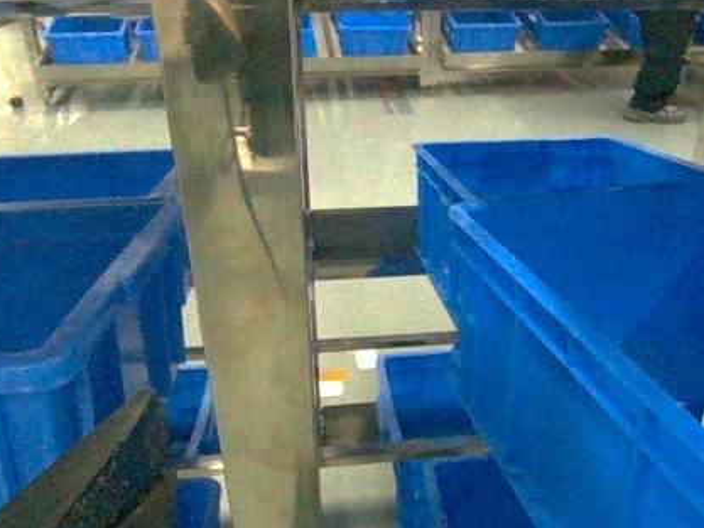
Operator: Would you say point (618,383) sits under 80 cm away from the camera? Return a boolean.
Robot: True
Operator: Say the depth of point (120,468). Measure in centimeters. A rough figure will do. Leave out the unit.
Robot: 9
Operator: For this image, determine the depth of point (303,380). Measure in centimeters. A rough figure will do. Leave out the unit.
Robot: 25
